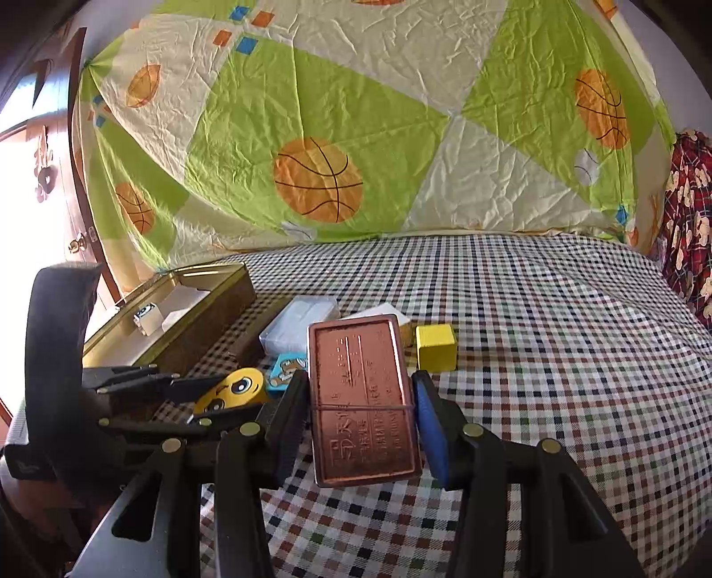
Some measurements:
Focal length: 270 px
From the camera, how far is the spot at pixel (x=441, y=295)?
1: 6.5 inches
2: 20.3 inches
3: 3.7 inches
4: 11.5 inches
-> 4
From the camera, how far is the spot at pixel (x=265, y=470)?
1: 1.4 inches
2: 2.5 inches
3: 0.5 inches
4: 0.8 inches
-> 2
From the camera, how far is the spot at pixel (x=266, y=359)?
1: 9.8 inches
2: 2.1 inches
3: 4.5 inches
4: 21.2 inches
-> 1
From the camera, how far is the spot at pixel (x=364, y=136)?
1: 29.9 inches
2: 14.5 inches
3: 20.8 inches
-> 2
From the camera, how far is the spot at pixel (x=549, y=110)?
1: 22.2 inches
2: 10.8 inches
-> 2
